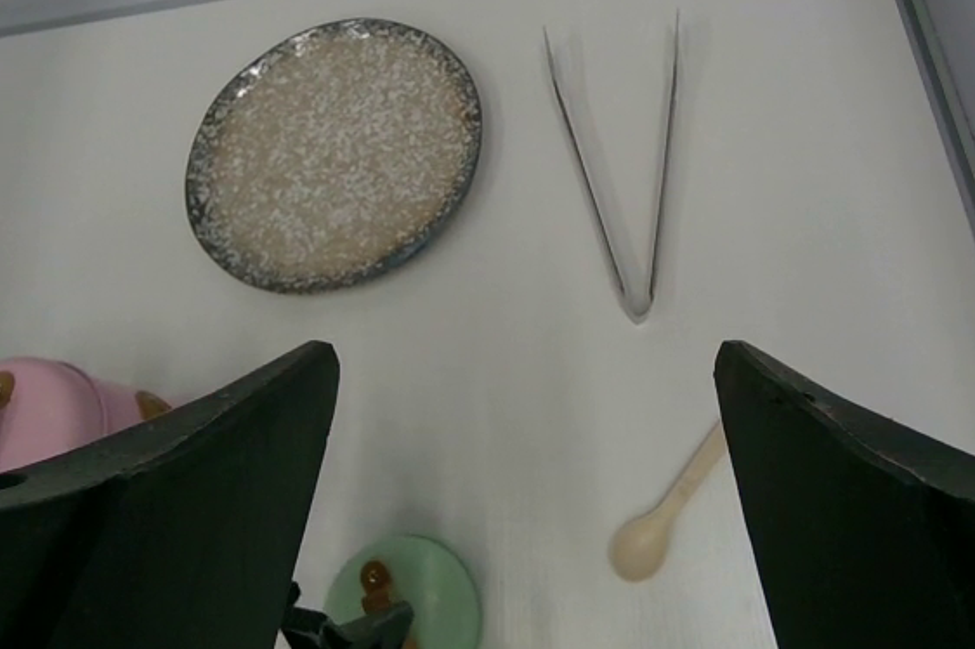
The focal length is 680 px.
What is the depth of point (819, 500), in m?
0.096
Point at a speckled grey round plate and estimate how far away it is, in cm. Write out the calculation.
Position in the image: (335, 153)
Endpoints: (193, 227), (474, 86)
Size in the image = √((474 - 193)² + (227 - 86)²) = 314 px
Physical size ≈ 27.4 cm
Depth = focal length · physical size / size in the image = 680 · 27.4 / 314 = 59.3 cm
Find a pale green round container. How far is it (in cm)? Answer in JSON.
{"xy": [431, 578], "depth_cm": 46.0}
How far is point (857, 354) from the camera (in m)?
0.482
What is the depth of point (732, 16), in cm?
60.5
